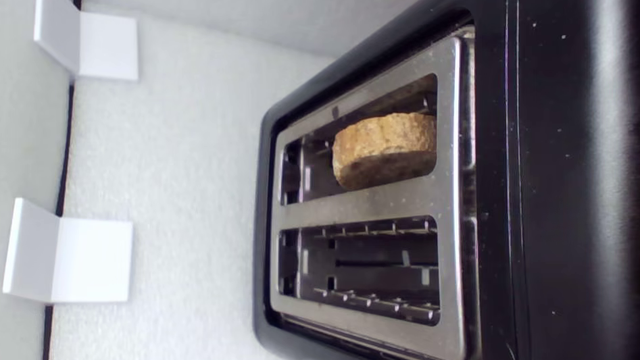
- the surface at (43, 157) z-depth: 37.2 centimetres
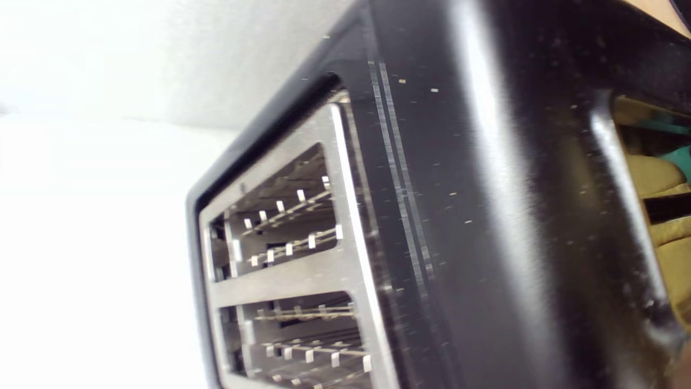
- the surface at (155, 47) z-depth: 39.2 centimetres
